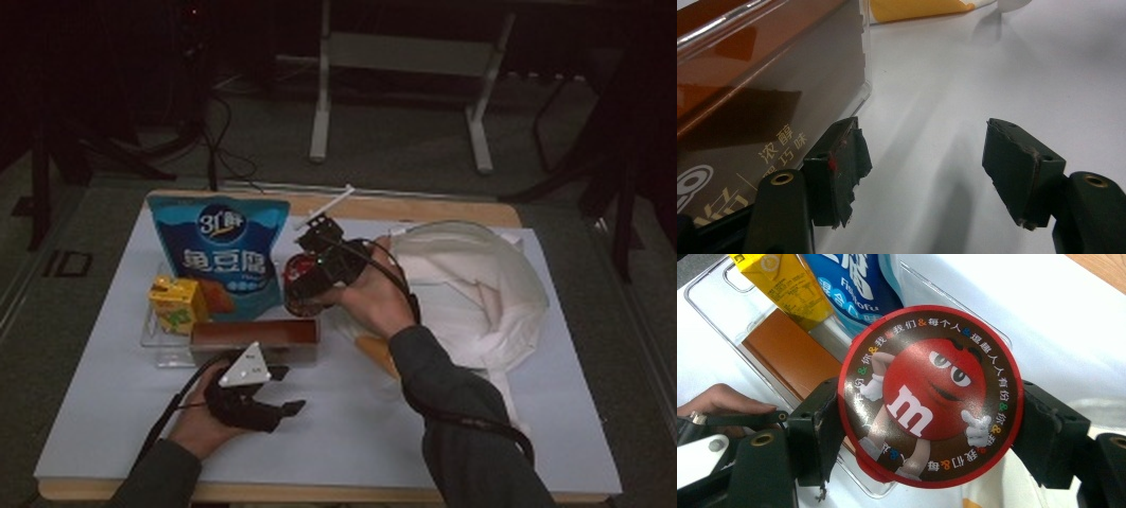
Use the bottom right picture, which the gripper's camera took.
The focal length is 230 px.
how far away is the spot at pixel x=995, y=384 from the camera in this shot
Maybe 8.1cm.
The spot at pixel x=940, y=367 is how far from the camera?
I'd say 8.2cm.
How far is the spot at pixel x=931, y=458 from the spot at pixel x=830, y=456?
It comes to 3.4cm.
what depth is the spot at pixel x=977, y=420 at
About 8.0cm.
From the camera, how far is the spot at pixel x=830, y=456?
I'd say 7.6cm.
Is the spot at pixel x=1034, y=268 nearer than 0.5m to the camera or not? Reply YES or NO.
YES
